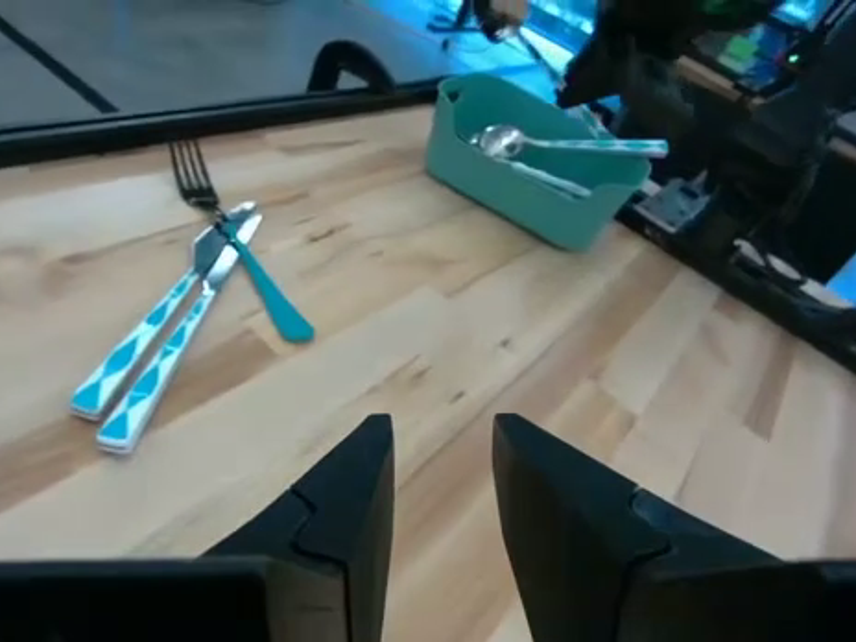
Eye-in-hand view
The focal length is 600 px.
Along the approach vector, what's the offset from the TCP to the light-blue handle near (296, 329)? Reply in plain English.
In the pointing direction, the distance still to close between the jaws and the light-blue handle near (296, 329) is 0.248 meters.
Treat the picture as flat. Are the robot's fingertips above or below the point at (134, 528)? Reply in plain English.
In the picture, the robot's fingertips are above the point at (134, 528).
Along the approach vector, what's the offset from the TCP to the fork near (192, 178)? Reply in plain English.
In the pointing direction, the distance still to close between the jaws and the fork near (192, 178) is 0.364 meters.
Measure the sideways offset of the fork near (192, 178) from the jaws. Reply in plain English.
To be in line with the fork near (192, 178), the fingertips should slide 0.159 meters to the left.
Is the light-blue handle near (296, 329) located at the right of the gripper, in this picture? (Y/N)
N
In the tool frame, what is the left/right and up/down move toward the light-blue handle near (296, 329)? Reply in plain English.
To line the gripper up with the light-blue handle near (296, 329) in its own frame, it should move 0.068 meters to the left and 0.065 meters down.
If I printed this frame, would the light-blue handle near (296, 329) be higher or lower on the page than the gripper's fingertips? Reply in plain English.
The light-blue handle near (296, 329) is higher in the frame.
